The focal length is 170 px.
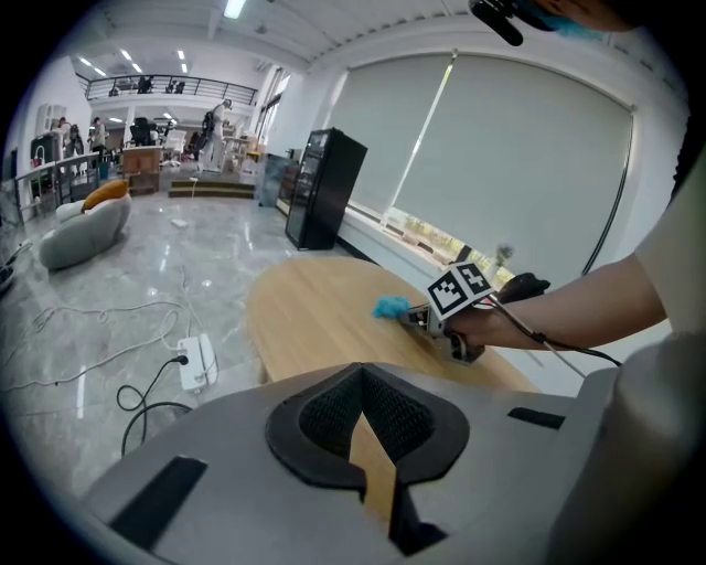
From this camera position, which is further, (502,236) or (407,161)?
(407,161)

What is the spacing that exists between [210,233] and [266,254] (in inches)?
24.11

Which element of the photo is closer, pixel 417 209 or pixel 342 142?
pixel 342 142

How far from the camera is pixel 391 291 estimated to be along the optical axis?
0.47 m

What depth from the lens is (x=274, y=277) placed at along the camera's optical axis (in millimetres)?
342

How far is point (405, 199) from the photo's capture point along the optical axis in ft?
4.79

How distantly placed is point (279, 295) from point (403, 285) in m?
0.38

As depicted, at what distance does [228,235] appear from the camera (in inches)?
48.77

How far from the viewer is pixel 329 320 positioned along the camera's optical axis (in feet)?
0.98

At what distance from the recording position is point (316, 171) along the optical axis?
1143 millimetres

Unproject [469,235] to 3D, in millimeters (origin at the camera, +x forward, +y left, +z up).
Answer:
(1151, -883, 352)

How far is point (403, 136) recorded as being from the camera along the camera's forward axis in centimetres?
132.4

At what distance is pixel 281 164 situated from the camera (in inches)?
79.49

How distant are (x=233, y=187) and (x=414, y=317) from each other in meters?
3.40

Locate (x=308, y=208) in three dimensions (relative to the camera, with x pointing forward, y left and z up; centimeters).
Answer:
(127.8, 40.6, 59.5)

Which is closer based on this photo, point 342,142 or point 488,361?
point 488,361

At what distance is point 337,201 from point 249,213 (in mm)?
1287
